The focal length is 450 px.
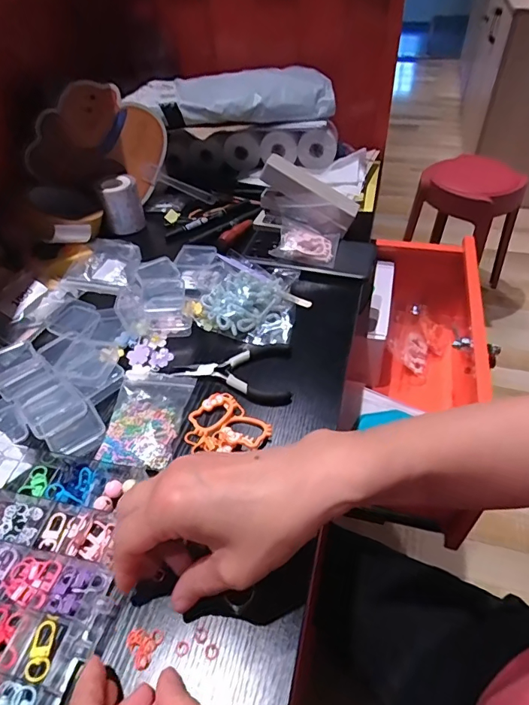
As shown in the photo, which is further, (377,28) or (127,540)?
(377,28)

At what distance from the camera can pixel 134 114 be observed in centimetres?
58.5

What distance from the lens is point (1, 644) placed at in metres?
0.279

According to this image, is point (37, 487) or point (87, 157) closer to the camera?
point (37, 487)

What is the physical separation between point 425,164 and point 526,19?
0.831 meters

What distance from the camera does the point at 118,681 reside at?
0.881ft

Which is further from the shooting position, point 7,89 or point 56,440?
point 7,89

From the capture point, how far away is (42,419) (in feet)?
1.269

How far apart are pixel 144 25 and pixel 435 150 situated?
1.957 metres

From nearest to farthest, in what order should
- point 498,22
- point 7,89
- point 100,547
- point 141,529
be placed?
point 141,529
point 100,547
point 7,89
point 498,22

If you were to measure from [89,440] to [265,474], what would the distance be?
19.2 cm

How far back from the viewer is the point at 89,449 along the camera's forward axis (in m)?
0.374

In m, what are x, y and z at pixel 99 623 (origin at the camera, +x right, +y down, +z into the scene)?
(-0.102, 0.168, 0.279)

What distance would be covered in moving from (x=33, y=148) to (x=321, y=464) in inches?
22.55

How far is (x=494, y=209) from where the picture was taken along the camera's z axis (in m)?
1.221

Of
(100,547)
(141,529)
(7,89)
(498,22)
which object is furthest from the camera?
(498,22)

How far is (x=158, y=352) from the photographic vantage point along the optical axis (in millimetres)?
457

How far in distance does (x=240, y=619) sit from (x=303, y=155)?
60.6 cm

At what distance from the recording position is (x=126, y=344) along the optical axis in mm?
463

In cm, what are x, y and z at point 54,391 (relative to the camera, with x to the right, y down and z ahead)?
(-18.8, 3.5, 40.1)

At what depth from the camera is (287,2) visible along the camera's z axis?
65.8cm

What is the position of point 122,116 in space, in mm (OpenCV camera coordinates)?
(-185, -308, 585)

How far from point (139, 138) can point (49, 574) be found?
0.531m
